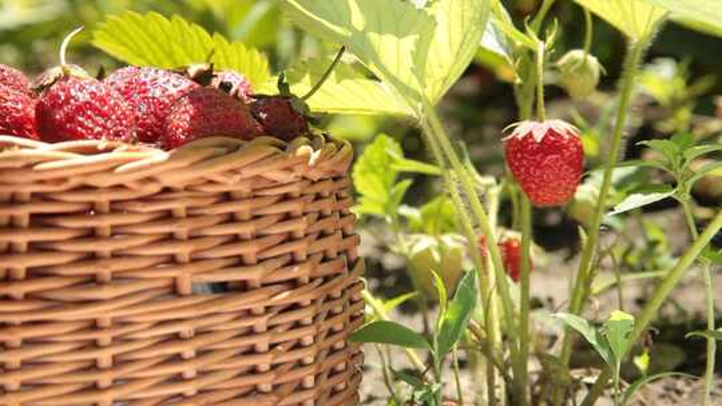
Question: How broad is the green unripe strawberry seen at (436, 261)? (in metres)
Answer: 0.023 m.

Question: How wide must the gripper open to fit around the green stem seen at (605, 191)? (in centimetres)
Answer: 0.3 cm.

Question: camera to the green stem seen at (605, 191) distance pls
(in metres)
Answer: 0.721 m.

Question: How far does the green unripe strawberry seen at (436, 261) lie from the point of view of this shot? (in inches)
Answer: 31.4 in.

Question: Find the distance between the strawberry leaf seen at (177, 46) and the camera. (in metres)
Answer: 0.741 m.

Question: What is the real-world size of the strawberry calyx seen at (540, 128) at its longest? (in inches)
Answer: 1.0 in.

